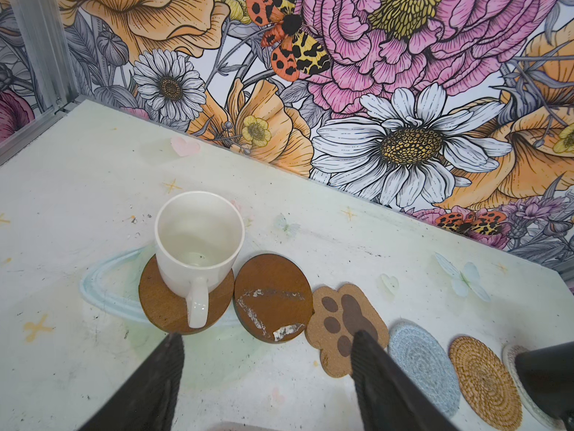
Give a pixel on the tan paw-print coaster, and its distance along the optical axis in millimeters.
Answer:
(332, 310), 357 millimeters

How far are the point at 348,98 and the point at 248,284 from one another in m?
0.324

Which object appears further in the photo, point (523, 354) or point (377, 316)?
point (523, 354)

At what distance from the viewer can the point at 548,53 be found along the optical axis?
0.362 m

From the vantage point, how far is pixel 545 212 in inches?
22.53

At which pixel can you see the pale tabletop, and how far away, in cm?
(39, 260), 25.8 cm

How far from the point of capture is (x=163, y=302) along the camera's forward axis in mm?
273

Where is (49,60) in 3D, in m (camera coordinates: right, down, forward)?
(-0.396, -0.241, 0.375)

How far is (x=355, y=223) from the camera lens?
491 millimetres

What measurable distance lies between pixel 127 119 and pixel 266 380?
1.471ft

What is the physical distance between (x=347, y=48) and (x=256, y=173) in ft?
0.780

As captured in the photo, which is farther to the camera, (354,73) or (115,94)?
(115,94)

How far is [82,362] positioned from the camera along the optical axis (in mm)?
228

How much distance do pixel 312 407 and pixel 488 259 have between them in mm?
530

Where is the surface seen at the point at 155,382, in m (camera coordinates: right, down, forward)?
(-0.039, 0.046, 0.073)

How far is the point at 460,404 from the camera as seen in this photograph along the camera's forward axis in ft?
1.180

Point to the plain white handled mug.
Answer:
[197, 240]

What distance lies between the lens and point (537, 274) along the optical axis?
0.625 meters

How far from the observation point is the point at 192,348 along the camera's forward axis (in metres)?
0.270

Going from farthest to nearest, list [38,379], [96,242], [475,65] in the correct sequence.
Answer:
[475,65], [96,242], [38,379]
